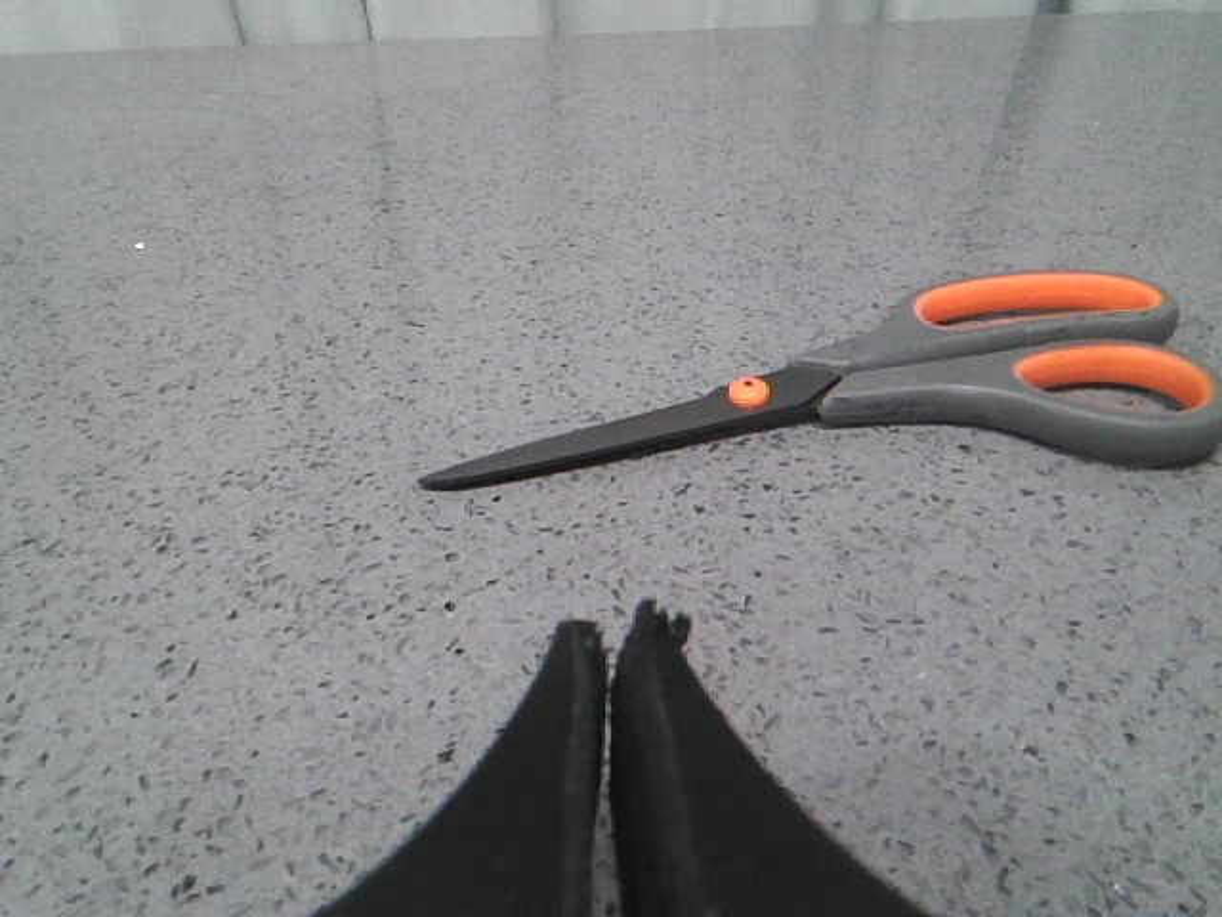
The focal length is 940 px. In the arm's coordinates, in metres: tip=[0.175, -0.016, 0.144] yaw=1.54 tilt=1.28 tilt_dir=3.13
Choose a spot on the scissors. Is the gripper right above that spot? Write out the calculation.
Scissors: pixel (898, 381)
Going straight down, the gripper lands at: (613, 853)
Gap right in the image ~ 0.069 m
Gap up in the image ~ 0.116 m
Image right, in the arm's axes = (cos(yaw), sin(yaw)) = (cos(1.54), sin(1.54)) = (0.031, 1.000)
Image up, in the arm's axes = (-sin(yaw), cos(yaw)) = (-1.000, 0.031)
Move = gap right * image right + gap up * image up = 0.069 * (0.031, 1.000) + 0.116 * (-1.000, 0.031) = (-0.114, 0.073) m
Target = tip + move = (0.175, -0.016) + (-0.114, 0.073) = (0.061, 0.057) m
Distance to move = sqrt((-0.114)**2 + 0.073**2) = 0.135 m
Lined up (within 0.02 m)? 0.135 >= 0.02, so no
